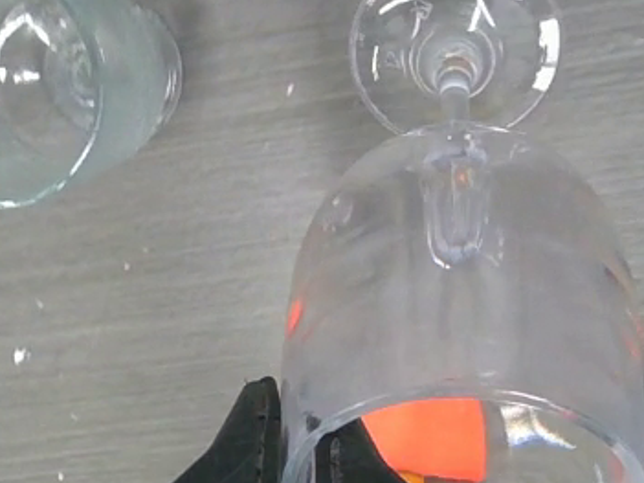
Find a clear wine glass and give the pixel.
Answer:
(463,313)

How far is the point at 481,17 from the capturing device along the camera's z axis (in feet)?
1.01

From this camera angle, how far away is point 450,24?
1.011ft

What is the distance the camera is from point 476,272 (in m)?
0.13

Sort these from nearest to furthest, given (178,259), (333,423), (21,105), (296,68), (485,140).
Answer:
1. (333,423)
2. (485,140)
3. (21,105)
4. (296,68)
5. (178,259)

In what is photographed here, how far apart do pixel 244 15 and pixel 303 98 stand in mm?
39

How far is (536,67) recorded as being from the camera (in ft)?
1.02

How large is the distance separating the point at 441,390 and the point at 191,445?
26.7 cm

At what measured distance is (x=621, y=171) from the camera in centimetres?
32.1

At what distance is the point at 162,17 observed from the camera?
12.63 inches

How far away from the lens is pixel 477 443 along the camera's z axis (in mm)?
145

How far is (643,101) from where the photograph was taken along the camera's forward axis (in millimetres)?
315

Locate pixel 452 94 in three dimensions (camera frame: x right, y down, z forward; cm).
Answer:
(5.0, -5.6, 31.4)

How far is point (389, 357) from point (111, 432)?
10.82 inches

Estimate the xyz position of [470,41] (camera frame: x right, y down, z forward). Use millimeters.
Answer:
(56, -75, 309)

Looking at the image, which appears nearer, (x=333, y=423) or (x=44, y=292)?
(x=333, y=423)

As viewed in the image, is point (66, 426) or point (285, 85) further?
point (66, 426)
